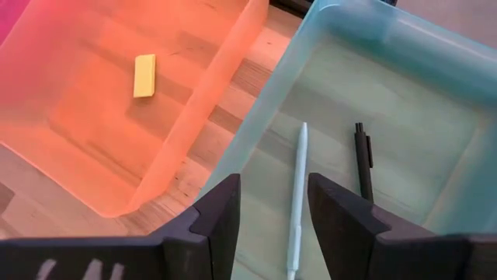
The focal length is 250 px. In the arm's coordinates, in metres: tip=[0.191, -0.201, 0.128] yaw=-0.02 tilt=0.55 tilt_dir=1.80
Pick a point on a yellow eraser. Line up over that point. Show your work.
Yellow eraser: pixel (145, 75)
Where the gripper would land: (285, 184)
Error right in the image ≈ -0.147 m
Error up in the image ≈ 0.114 m
Image right, in the arm's axes = (cos(yaw), sin(yaw)) = (cos(-0.02), sin(-0.02)) = (1.000, -0.020)
Image up, in the arm's axes = (-sin(yaw), cos(yaw)) = (0.020, 1.000)
Move = error right * image right + error up * image up = -0.147 * (1.000, -0.020) + 0.114 * (0.020, 1.000) = (-0.145, 0.117) m
New position = tip + move = (0.191, -0.201) + (-0.145, 0.117) = (0.046, -0.084) m
Distance to move = sqrt((-0.145)^2 + 0.117^2) = 0.186 m
Lined up before moving (within 0.02 m)? 0.186 >= 0.02, so no
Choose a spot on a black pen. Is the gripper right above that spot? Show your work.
Black pen: pixel (362, 159)
Where the gripper would land: (285, 184)
Error right in the image ≈ 0.071 m
Error up in the image ≈ 0.023 m
Image right, in the arm's axes = (cos(yaw), sin(yaw)) = (cos(-0.02), sin(-0.02)) = (1.000, -0.020)
Image up, in the arm's axes = (-sin(yaw), cos(yaw)) = (0.020, 1.000)
Move = error right * image right + error up * image up = 0.071 * (1.000, -0.020) + 0.023 * (0.020, 1.000) = (0.071, 0.022) m
New position = tip + move = (0.191, -0.201) + (0.071, 0.022) = (0.262, -0.179) m
Distance to move = sqrt(0.071^2 + 0.022^2) = 0.074 m
Lined up (within 0.02 m)? 0.074 >= 0.02, so no
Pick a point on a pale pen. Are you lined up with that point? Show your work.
Pale pen: pixel (297, 193)
Where the gripper would land: (285, 184)
Error right in the image ≈ 0.011 m
Error up in the image ≈ -0.009 m
Image right, in the arm's axes = (cos(yaw), sin(yaw)) = (cos(-0.02), sin(-0.02)) = (1.000, -0.020)
Image up, in the arm's axes = (-sin(yaw), cos(yaw)) = (0.020, 1.000)
Move = error right * image right + error up * image up = 0.011 * (1.000, -0.020) + (-0.009) * (0.020, 1.000) = (0.011, -0.009) m
New position = tip + move = (0.191, -0.201) + (0.011, -0.009) = (0.202, -0.210) m
Distance to move = sqrt(0.011^2 + (-0.009)^2) = 0.014 m
Lined up (within 0.02 m)? 0.014 < 0.02, so yes
